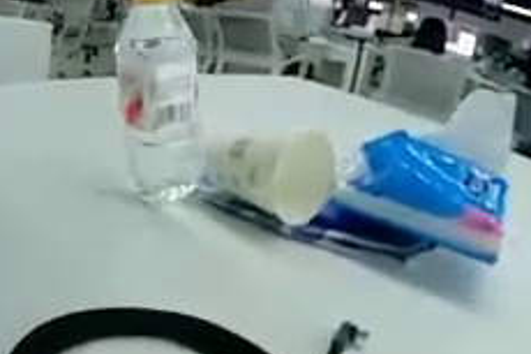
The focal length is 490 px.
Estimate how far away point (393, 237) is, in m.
0.358
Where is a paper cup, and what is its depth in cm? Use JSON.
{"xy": [278, 174], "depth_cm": 35.3}
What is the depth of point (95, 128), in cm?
56.4
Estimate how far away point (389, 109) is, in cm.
110.5
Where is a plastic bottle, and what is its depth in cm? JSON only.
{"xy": [155, 42], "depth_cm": 30.7}
